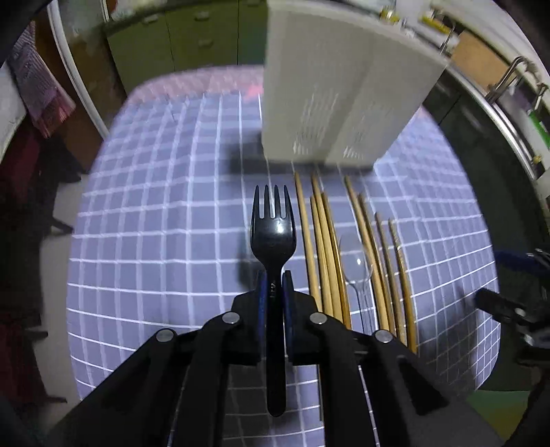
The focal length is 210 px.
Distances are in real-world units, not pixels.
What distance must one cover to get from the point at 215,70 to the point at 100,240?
0.321 m

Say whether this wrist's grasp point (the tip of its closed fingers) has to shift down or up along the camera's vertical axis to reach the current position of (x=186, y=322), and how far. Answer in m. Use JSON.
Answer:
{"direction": "down", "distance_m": 0.044}

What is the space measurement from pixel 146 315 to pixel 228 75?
0.352 meters

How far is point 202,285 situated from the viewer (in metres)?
0.163

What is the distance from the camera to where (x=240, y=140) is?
22.3cm

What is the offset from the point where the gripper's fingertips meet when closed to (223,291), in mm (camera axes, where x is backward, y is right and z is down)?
(-33, -40, 18)

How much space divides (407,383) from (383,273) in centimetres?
14.6

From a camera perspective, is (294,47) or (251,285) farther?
(251,285)

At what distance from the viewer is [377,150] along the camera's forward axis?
0.627ft

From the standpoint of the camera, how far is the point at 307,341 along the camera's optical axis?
0.066 meters

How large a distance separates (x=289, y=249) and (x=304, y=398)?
133 mm

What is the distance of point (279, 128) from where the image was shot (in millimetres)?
167

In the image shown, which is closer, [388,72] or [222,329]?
[222,329]

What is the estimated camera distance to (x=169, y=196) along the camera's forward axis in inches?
7.50

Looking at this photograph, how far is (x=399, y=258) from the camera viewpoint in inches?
7.28

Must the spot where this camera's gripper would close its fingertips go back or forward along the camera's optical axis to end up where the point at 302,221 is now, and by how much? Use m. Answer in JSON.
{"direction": "forward", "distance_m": 0.061}

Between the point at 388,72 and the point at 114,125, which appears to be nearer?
the point at 388,72

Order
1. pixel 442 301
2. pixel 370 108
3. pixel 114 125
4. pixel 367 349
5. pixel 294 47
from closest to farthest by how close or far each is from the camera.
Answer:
pixel 367 349, pixel 294 47, pixel 370 108, pixel 442 301, pixel 114 125

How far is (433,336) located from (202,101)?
413 millimetres

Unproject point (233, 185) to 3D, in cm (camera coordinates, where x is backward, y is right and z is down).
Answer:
(-20.0, -3.8, -3.9)

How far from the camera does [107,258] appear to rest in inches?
6.31

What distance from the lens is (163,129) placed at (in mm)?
225

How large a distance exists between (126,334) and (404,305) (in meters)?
0.263

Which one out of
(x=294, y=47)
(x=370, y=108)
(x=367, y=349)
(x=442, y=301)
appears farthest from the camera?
(x=442, y=301)

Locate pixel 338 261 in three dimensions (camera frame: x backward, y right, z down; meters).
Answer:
(-0.179, 0.058, 0.032)

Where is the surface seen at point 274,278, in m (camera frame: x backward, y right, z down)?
(-0.120, 0.001, 0.030)

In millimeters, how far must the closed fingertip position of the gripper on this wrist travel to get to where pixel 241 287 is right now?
46
